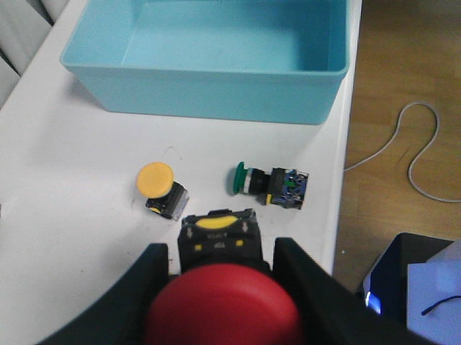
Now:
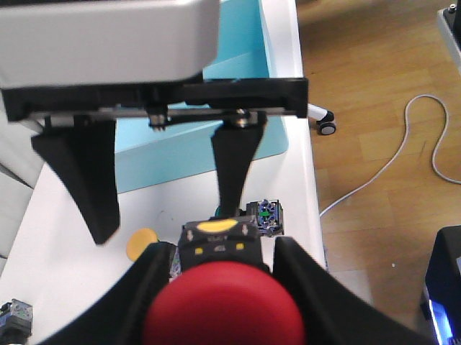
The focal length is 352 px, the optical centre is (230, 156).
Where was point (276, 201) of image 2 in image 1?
[306, 175]
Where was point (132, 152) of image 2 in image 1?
[163, 74]
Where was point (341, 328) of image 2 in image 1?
on the gripper
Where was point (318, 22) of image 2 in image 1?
out of view
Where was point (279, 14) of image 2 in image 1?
out of view
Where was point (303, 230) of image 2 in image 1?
[321, 213]
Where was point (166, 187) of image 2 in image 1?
[179, 122]
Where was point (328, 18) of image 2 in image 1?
out of view
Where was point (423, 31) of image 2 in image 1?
[442, 40]
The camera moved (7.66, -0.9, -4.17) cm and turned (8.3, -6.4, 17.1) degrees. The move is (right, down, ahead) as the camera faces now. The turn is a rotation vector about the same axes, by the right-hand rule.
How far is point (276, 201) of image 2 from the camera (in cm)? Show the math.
Match in image 1: (306, 175)
Lens distortion: small
With the camera's turn undone = (306, 175) rotated by (-8.3, 6.4, -17.1) degrees = (359, 197)
Parallax in x = 359 - 276 = 83 px
Pixels from centre = 359 - 230 = 129 px
Depth = (focal length * move right - pixels from centre * move ahead) / parallax = (352 * 7.66 - 129 * (-4.17)) / 83 = (2696.32 - (-537.93)) / 83 = 3234.25 / 83 = 39.0 cm
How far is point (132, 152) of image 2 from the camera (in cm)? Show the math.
Match in image 1: (163, 74)
Lens distortion: small
With the camera's turn undone = (163, 74) rotated by (-8.3, 6.4, -17.1) degrees = (191, 143)
Parallax in x = 191 - 132 = 59 px
Pixels from centre = 191 - 230 = -39 px
Depth = (focal length * move right - pixels from centre * move ahead) / parallax = (352 * 7.66 - (-39) * (-4.17)) / 59 = (2696.32 - 162.63) / 59 = 2533.69 / 59 = 42.9 cm
